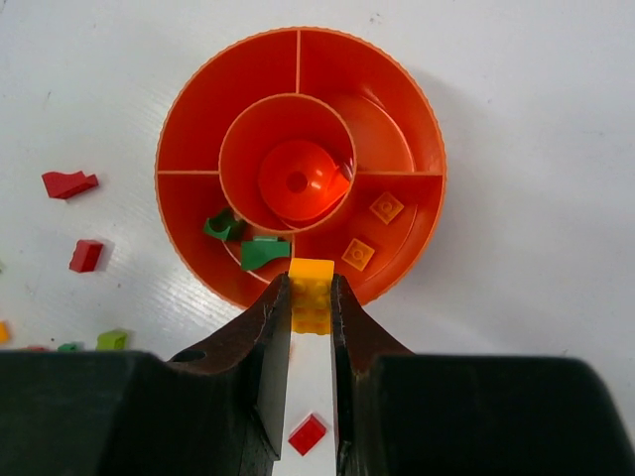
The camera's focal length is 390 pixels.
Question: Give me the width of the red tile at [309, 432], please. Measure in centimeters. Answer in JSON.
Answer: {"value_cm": 1.7}

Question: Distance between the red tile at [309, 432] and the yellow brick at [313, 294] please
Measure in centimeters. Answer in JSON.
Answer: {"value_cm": 18.2}

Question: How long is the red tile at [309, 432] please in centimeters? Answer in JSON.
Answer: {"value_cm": 2.8}

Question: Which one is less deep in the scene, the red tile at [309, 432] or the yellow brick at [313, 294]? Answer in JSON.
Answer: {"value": "yellow brick"}

